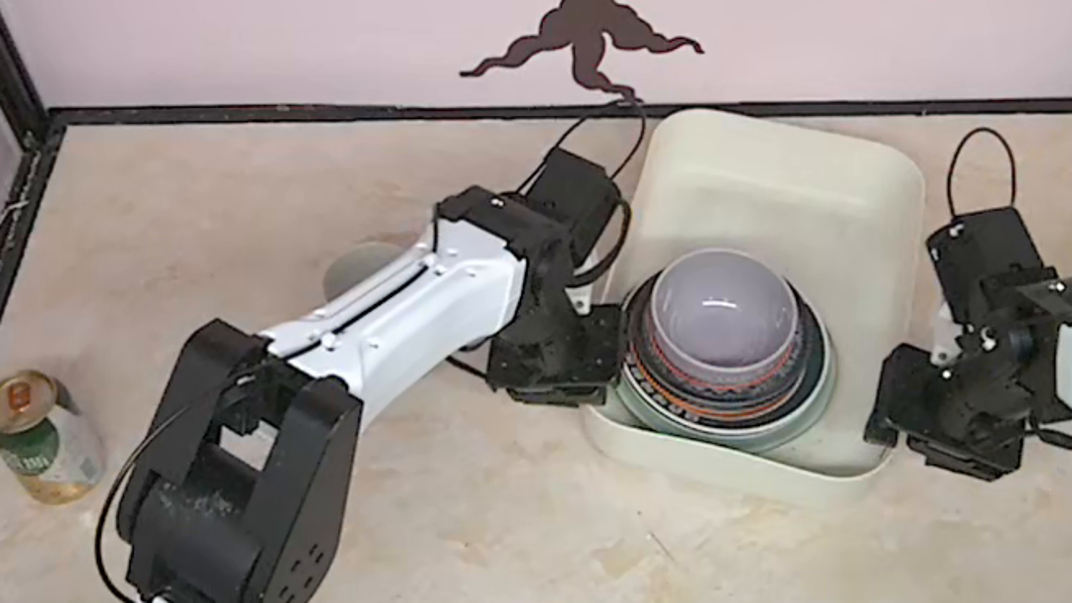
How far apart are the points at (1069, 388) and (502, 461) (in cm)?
47.8
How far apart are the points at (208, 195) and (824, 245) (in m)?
0.60
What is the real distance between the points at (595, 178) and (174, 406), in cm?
34.4
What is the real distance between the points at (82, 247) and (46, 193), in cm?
9.0
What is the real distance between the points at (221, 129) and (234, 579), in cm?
75.6
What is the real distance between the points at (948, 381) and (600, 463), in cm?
30.4
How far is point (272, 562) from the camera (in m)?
0.54
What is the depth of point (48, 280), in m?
1.10
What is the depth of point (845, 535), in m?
0.94
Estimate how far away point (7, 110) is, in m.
1.22
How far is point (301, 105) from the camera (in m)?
1.27
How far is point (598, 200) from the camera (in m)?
0.82
